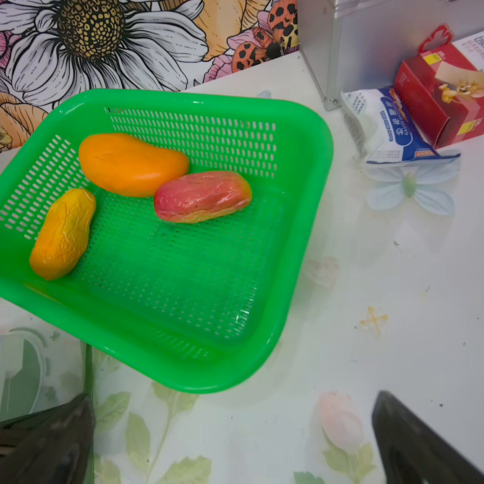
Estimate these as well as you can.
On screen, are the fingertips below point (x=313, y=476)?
no
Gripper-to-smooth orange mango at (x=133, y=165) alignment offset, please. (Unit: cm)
left 12.6cm and up 1.2cm
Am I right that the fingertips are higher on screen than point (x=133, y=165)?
no
